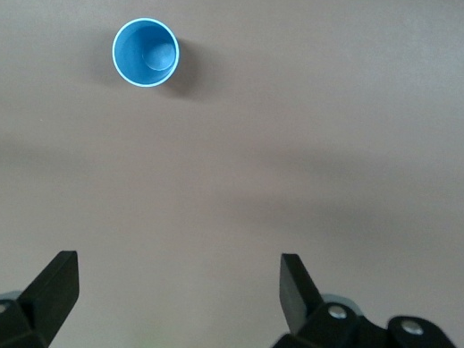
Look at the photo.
1. How far must the arm move sideways so the gripper is aligned with the light-blue cup located at (x=146, y=47), in centimetres? Just the number. Positive means left.
+7.1
2. Robot, how far forward along the gripper's axis is the light-blue cup located at (x=146, y=47) from your fingertips, in centimetres? Just the number.
35.2
3. How big a vertical shift, in the gripper's own frame, aims the gripper at the light-blue cup located at (x=146, y=47), in centimetres? Just the number. Use signs: + is down.
-14.5
